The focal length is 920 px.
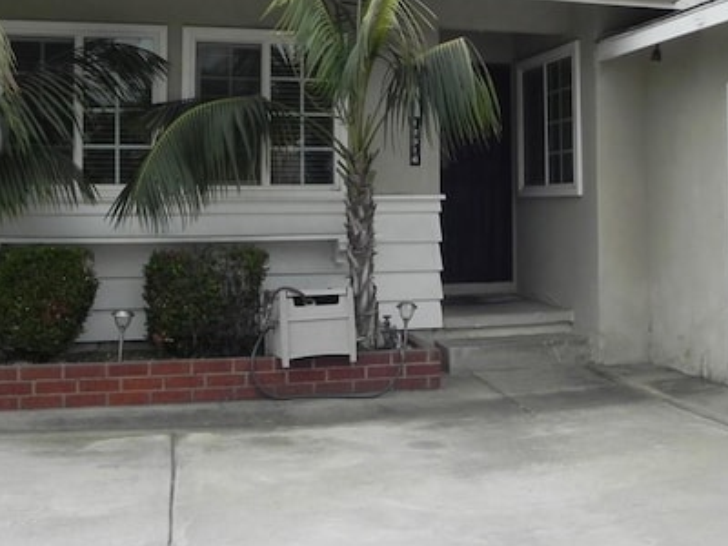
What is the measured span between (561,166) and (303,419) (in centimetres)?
365

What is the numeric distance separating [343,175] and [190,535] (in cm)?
355

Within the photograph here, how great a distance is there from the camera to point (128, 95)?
7.00m

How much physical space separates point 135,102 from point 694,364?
476cm

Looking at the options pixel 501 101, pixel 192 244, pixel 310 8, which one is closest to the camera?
pixel 310 8

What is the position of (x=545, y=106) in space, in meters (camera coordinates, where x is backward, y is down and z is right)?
(-8.48, -1.55, 1.69)

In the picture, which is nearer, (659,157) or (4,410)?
(4,410)

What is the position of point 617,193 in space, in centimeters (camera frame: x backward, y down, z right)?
(-759, -66, 212)

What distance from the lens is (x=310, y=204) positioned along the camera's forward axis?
24.3 ft

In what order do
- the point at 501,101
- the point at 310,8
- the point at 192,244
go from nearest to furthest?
the point at 310,8 → the point at 192,244 → the point at 501,101

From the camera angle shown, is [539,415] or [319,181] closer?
[539,415]

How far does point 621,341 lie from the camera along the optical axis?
7.67 m

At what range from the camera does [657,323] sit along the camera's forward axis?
7.61 m

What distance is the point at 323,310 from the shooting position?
250 inches

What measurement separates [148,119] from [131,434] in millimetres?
2279

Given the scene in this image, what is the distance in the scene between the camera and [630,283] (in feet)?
25.1

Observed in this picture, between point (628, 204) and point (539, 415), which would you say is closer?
point (539, 415)

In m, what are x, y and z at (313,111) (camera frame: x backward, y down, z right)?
(-7.46, -1.31, -0.41)

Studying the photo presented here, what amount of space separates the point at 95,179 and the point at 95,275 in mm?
783

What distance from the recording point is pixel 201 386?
6.39m

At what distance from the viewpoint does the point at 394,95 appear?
639cm

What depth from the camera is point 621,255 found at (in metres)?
7.63

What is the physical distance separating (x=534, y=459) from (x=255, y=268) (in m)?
2.59
